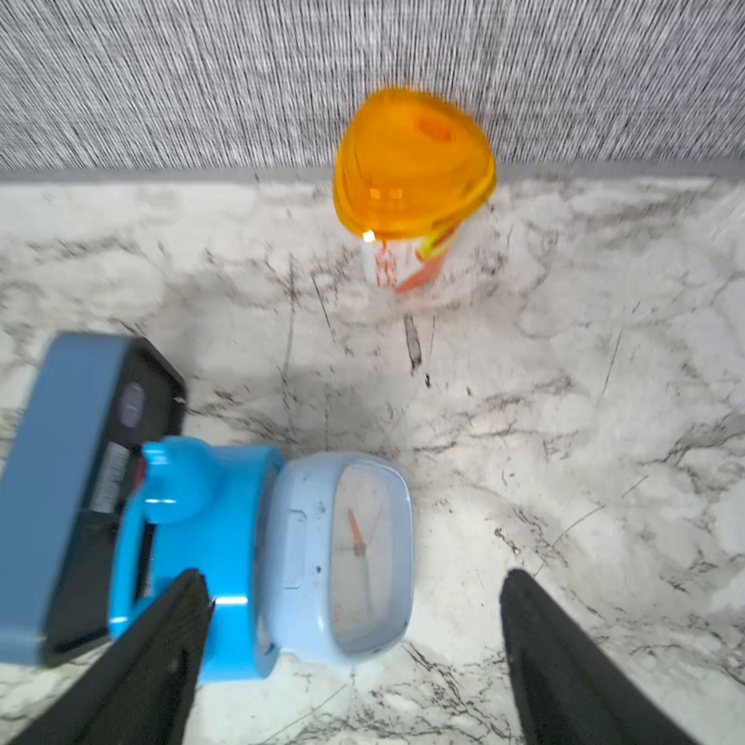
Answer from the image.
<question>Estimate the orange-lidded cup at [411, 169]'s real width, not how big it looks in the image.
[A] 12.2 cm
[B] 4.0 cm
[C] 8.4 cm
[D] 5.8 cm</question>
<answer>[C] 8.4 cm</answer>
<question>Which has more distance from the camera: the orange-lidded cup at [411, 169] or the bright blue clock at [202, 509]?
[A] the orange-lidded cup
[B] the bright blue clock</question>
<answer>[A] the orange-lidded cup</answer>
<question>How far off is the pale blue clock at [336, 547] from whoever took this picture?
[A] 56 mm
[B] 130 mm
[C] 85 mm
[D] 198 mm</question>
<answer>[D] 198 mm</answer>
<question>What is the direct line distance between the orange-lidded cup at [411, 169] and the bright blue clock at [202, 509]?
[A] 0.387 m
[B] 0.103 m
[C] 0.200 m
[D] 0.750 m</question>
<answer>[C] 0.200 m</answer>
